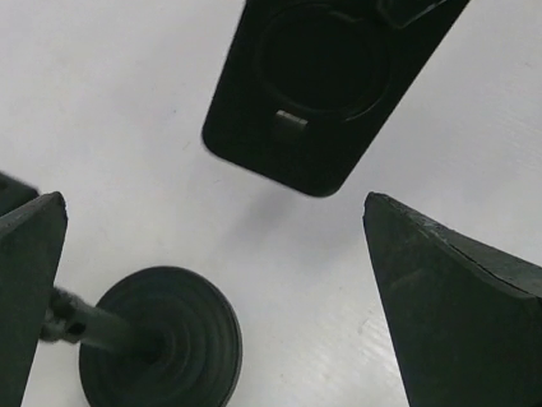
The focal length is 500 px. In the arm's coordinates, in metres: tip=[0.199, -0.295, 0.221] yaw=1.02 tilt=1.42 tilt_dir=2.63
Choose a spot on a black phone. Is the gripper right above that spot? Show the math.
Black phone: at (316, 72)
Spot straight below the gripper: (296, 331)
Gap right in the picture ≈ 0.034 m
Gap up in the picture ≈ 0.071 m
Picture right, in the arm's axes = (cos(yaw), sin(yaw)) = (cos(1.02), sin(1.02)) = (0.523, 0.852)
Picture up, in the arm's axes = (-sin(yaw), cos(yaw)) = (-0.852, 0.523)
Move = gap right × picture right + gap up × picture up = 0.034 × (0.523, 0.852) + 0.071 × (-0.852, 0.523) = (-0.043, 0.066) m
Target = tip + move = (0.199, -0.295) + (-0.043, 0.066) = (0.156, -0.229) m
Length of the move = √((-0.043)² + 0.066²) = 0.079 m
Lined up (within 0.02 m)? 0.079 ≥ 0.02, so no
